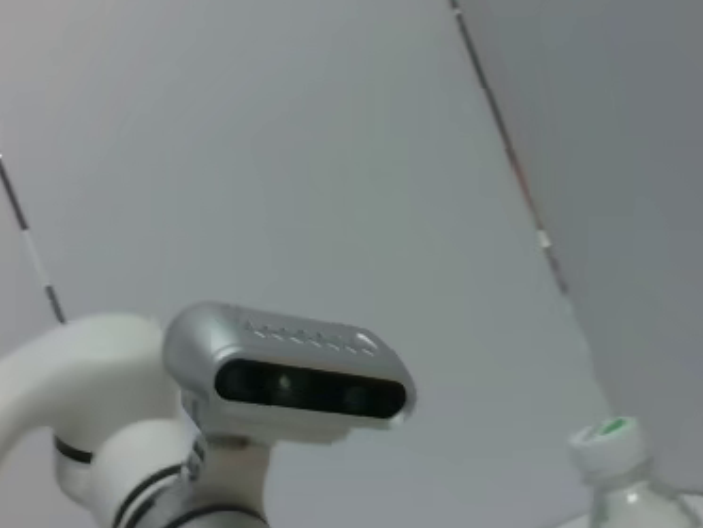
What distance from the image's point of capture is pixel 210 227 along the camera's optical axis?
2.971ft

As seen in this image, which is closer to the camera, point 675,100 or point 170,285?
point 675,100

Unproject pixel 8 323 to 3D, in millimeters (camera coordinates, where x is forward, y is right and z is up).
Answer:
(862, -253, -44)

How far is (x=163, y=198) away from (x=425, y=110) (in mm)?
231

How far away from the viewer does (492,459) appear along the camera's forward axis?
37.71 inches

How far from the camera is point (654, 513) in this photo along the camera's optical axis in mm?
478

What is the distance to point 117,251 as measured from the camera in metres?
0.887

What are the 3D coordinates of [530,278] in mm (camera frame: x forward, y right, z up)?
(975, 154, -12)

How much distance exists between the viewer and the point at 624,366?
37.10 inches

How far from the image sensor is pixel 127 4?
2.928ft

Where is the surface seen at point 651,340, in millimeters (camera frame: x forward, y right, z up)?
(893, 236, -60)

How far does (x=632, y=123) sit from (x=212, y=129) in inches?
12.86

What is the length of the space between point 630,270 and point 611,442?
42.9cm

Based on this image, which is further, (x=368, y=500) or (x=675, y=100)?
(x=368, y=500)

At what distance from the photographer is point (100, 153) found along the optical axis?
2.903ft

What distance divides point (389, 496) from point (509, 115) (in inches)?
13.11

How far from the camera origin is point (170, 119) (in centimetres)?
90.0

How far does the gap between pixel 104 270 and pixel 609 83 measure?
0.404 metres

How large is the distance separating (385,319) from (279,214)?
4.84 inches

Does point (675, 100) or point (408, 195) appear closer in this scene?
point (675, 100)

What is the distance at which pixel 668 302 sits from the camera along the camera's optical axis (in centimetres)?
85.7
